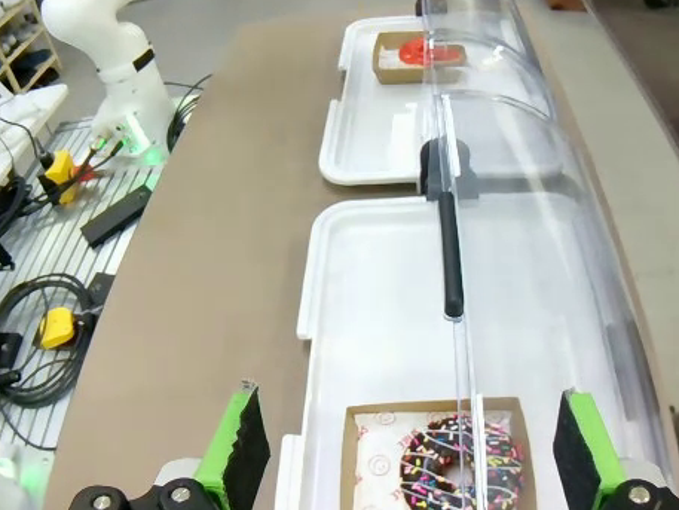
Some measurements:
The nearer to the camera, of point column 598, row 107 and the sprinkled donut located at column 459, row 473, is the sprinkled donut located at column 459, row 473.
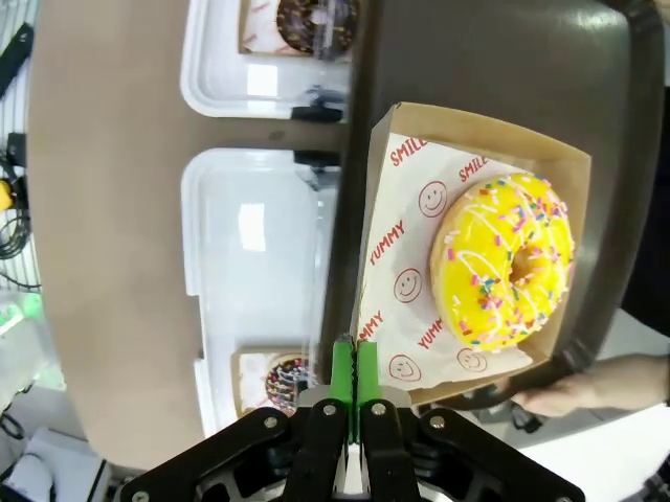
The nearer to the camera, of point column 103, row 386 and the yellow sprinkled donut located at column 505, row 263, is the yellow sprinkled donut located at column 505, row 263.
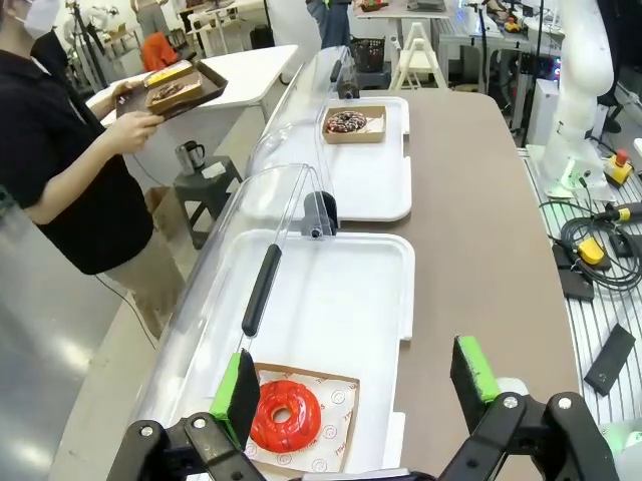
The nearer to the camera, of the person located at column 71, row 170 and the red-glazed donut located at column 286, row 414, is the red-glazed donut.
